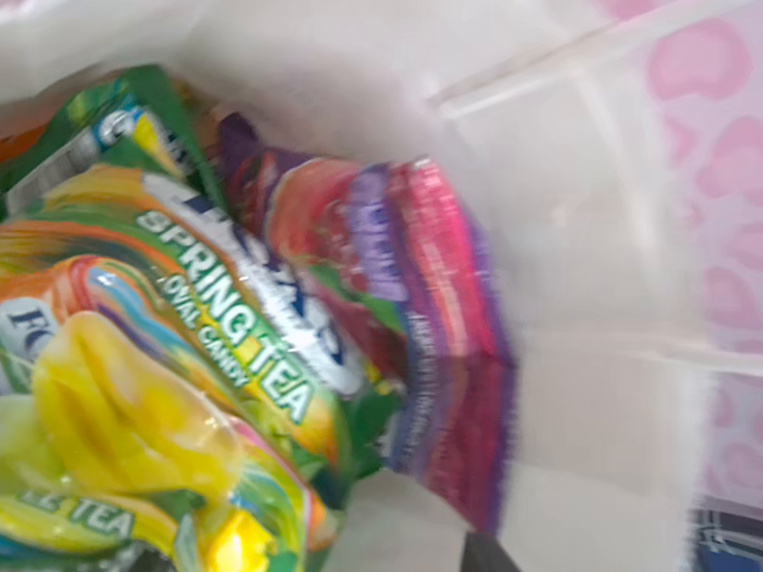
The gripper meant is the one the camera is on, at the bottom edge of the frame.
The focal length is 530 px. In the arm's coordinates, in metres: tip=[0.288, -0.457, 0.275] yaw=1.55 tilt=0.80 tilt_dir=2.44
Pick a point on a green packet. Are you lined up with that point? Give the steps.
Green packet: at (132, 108)
Where the gripper would land if lowered vertically: (72, 406)
Gap right in the image ≈ -0.013 m, ignoring height (the point only appears right of the landing spot because of the viewpoint)
Gap up in the image ≈ 0.110 m
Image right, in the arm's axes = (cos(yaw), sin(yaw)) = (cos(1.55), sin(1.55)) = (0.021, 1.000)
Image up, in the arm's axes = (-sin(yaw), cos(yaw)) = (-1.000, 0.021)
Move = gap right × image right + gap up × image up = -0.013 × (0.021, 1.000) + 0.110 × (-1.000, 0.021) = (-0.110, -0.011) m
New position = tip + move = (0.288, -0.457) + (-0.110, -0.011) = (0.178, -0.468) m
Length of the move = √((-0.110)² + (-0.011)²) = 0.111 m
Lined up (within 0.02 m)? 0.111 ≥ 0.02, so no
